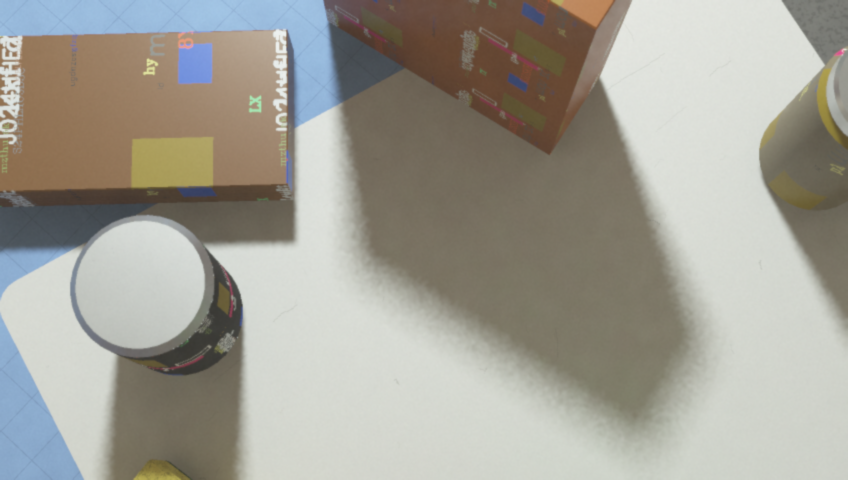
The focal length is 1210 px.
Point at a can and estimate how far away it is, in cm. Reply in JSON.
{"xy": [156, 296], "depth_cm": 61.7}
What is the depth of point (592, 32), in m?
0.546
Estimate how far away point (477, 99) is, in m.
0.729
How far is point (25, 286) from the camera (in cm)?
73.0
